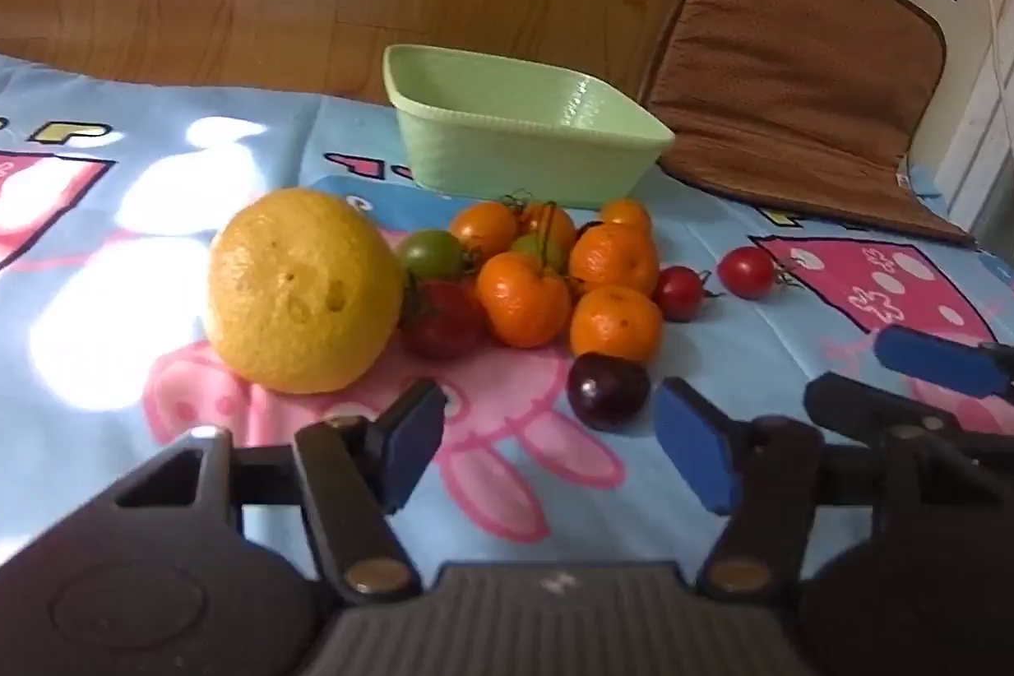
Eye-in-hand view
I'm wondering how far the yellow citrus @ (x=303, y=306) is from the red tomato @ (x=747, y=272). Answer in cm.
22.7cm
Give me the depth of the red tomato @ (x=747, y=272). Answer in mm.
314mm
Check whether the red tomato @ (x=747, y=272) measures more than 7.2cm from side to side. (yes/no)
no
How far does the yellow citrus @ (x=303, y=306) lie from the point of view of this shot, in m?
0.166m
